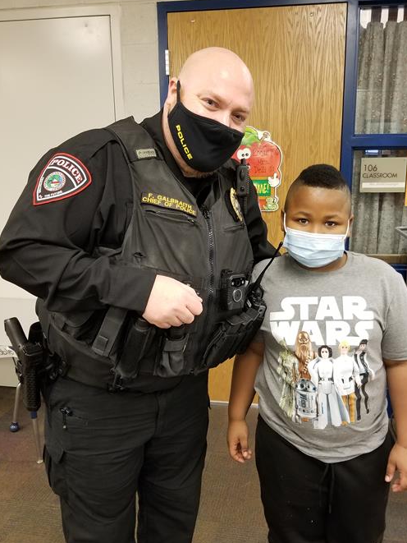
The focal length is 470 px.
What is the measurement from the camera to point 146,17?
103 inches

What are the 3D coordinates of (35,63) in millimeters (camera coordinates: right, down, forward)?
(-993, -1230, 2829)

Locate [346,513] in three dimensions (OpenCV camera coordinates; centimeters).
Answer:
(40, 67, 129)

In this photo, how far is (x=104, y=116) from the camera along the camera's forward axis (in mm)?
2825

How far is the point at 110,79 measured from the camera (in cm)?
276

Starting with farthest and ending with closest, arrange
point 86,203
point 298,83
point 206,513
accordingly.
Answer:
point 298,83 > point 206,513 > point 86,203

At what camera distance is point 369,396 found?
1227 mm

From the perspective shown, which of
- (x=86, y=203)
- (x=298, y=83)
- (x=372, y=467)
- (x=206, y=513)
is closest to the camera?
(x=86, y=203)

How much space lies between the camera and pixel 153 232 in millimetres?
1090

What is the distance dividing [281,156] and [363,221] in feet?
2.03

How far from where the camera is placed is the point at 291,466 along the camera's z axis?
51.5 inches

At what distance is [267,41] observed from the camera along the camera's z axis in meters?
2.55

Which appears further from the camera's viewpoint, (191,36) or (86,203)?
(191,36)

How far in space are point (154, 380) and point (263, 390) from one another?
1.14ft

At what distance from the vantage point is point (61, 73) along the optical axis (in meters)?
2.82

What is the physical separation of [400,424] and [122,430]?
2.44 ft

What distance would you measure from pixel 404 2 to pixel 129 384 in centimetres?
244

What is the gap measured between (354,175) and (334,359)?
1758 mm

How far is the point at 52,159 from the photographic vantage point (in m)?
1.09

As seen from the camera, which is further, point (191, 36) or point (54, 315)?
point (191, 36)

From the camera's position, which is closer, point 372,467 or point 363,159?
point 372,467

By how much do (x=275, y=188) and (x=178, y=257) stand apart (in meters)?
1.76

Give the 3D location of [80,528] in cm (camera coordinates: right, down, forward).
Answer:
(-33, 69, 126)
